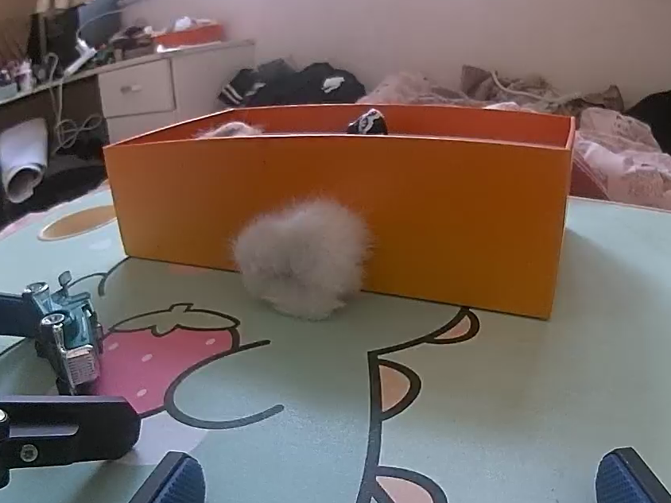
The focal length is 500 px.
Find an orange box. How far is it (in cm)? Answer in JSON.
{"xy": [459, 195], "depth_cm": 18.2}
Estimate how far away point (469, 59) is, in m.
1.227
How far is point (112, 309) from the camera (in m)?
0.215
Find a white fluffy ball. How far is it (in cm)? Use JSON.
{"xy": [300, 257], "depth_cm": 18.4}
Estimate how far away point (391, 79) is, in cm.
122.8
